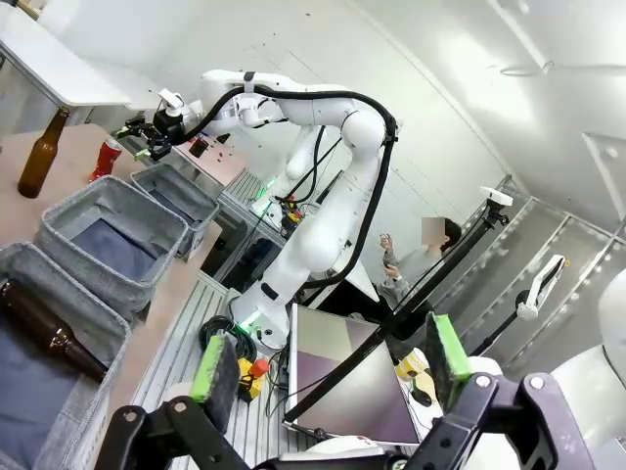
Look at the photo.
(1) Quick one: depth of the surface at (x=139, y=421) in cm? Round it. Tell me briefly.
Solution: Approximately 9 cm.
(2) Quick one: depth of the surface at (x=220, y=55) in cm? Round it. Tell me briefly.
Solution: Approximately 226 cm.
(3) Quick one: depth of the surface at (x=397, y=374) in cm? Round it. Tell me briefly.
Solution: Approximately 121 cm.
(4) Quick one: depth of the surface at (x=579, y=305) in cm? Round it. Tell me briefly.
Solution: Approximately 217 cm.
